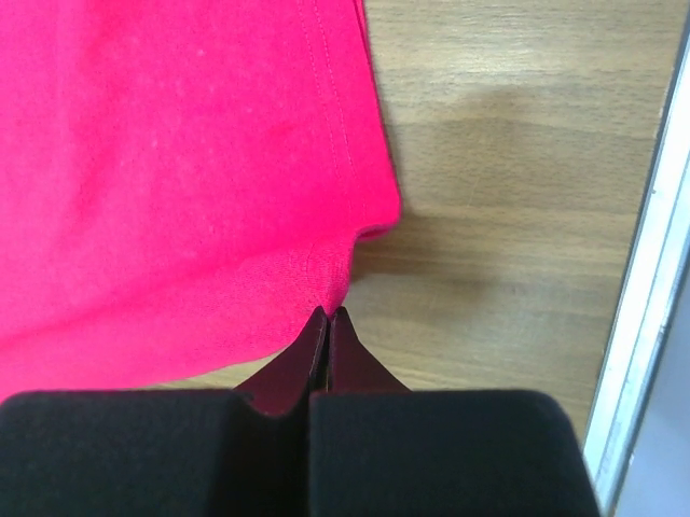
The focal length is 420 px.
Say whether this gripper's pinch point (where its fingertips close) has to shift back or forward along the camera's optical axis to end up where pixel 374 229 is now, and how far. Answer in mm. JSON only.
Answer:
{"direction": "forward", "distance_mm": 34}

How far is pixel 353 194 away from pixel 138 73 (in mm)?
113

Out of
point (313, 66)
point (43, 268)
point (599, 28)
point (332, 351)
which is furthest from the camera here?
point (43, 268)

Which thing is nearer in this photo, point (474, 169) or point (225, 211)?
point (474, 169)

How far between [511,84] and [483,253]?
65mm

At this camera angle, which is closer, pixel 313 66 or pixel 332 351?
pixel 332 351

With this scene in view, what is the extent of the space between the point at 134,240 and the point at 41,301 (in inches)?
3.24

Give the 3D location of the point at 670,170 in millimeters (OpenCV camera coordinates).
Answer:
(117, -33, 152)

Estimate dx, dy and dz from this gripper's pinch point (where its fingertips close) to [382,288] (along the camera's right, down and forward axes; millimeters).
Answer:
(21, -7, 42)

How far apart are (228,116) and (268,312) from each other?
93 mm

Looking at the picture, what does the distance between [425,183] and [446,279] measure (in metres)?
0.04

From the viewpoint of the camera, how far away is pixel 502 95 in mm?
156

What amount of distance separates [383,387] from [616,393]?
155 mm

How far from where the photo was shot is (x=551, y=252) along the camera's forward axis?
0.546ft

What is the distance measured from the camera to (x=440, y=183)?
171 millimetres

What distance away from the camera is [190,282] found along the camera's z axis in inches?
8.55

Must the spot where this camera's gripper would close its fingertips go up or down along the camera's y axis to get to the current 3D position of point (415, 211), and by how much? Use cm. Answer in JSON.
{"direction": "up", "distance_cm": 4.0}

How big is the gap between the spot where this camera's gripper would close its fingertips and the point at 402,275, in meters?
0.05

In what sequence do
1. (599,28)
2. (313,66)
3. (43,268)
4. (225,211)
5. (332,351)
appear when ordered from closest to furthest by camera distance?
(332,351)
(599,28)
(313,66)
(225,211)
(43,268)

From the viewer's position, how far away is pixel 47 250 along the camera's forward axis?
9.19 inches

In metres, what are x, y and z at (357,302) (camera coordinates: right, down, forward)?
(0.004, 0.019, 0.196)

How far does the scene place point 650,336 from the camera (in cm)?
17.7

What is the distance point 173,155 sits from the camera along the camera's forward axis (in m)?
0.20

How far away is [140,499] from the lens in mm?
29

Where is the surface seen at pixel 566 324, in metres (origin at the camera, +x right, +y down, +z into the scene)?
(0.090, 0.026, 0.173)

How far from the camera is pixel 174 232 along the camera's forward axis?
209mm
